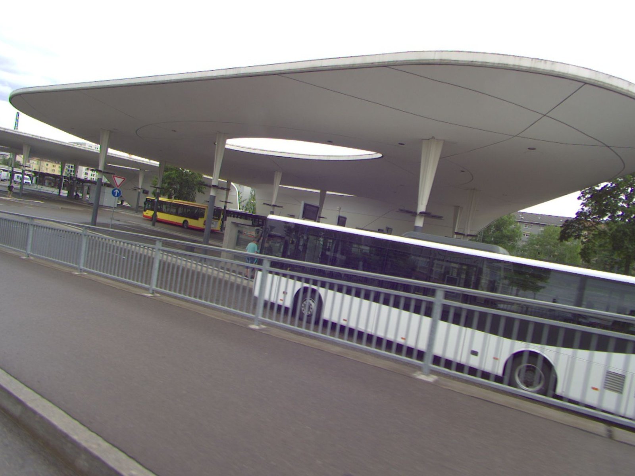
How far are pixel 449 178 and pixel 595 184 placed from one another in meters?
7.05

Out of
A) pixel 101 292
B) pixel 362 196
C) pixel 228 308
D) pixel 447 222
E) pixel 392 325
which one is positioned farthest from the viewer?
pixel 447 222

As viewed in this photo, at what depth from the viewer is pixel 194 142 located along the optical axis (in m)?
27.3

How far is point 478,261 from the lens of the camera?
9.60m

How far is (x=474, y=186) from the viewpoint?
73.3 ft

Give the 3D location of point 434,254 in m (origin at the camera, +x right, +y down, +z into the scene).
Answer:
(3.10, 0.43, 10.25)

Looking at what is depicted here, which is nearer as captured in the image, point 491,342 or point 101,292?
point 101,292

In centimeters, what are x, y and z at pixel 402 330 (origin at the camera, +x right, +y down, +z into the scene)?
(231, 242, 1049)

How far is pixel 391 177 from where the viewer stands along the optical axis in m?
25.4

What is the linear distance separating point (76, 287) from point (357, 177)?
2268 cm

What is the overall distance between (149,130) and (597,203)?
24.7 meters

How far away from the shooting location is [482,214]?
37370mm

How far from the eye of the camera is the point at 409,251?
10.6 m

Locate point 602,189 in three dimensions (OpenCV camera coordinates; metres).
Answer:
(14.22, -2.35, 19.05)

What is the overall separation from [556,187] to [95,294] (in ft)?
68.0

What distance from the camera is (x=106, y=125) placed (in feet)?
82.1

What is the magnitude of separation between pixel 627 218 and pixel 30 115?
125 feet

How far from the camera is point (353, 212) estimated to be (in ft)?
170

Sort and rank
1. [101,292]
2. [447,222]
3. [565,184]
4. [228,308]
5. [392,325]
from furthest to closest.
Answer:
1. [447,222]
2. [565,184]
3. [228,308]
4. [392,325]
5. [101,292]

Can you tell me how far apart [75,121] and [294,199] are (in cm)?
3359

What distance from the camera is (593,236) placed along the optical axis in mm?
19930

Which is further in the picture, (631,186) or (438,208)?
(438,208)
